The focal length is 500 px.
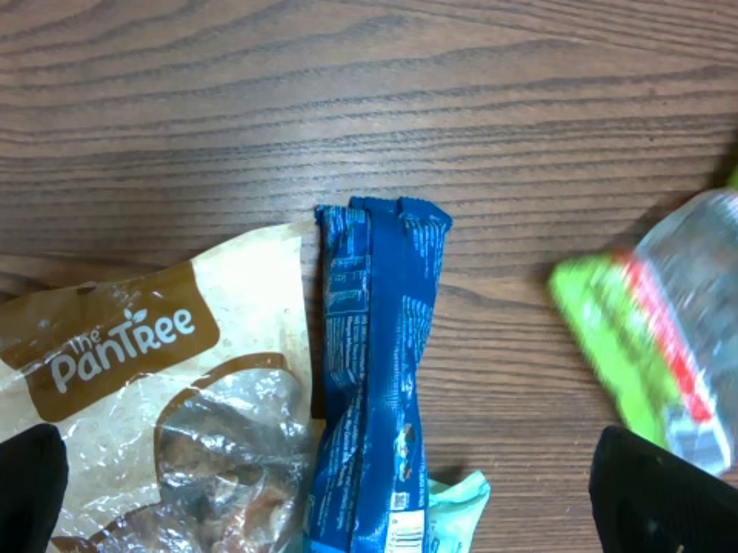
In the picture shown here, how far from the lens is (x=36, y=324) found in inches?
6.34

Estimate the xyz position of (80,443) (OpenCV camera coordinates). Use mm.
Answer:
(-103, 60, 169)

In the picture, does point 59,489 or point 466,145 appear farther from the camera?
point 466,145

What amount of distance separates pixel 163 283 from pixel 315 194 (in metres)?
0.082

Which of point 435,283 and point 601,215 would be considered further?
point 601,215

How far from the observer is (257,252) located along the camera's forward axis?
194 mm

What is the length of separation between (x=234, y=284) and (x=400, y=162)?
3.97 inches

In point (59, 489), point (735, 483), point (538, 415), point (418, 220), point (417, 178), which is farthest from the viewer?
point (735, 483)

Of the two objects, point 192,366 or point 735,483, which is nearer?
point 192,366

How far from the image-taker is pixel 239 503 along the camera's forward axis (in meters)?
0.204

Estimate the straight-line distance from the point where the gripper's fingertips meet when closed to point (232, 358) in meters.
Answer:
0.107

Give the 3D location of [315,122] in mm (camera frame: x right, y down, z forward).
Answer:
(-25, -71, 227)

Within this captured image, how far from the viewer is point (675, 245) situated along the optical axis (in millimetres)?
267

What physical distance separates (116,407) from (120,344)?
0.023 m

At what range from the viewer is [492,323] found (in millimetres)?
258

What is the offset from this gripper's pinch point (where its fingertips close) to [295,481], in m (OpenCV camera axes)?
(-0.022, 0.054, 0.116)

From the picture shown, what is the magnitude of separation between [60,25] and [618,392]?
31.4 centimetres

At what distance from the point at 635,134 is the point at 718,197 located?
51 mm

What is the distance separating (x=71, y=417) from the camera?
0.166m

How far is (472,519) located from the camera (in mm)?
238

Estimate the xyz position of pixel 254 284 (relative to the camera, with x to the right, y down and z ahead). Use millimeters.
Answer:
(-46, 3, 195)

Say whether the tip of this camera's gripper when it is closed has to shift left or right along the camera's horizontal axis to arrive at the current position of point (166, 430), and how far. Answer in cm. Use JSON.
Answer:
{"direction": "left", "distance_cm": 6.7}

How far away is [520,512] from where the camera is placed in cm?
27.1

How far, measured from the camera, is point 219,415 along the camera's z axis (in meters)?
0.194

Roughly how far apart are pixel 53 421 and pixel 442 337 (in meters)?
0.171

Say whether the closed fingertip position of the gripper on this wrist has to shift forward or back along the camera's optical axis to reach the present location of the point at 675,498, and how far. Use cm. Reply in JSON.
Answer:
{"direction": "back", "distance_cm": 2.1}

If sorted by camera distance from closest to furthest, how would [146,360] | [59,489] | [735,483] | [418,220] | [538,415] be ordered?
1. [59,489]
2. [146,360]
3. [418,220]
4. [538,415]
5. [735,483]
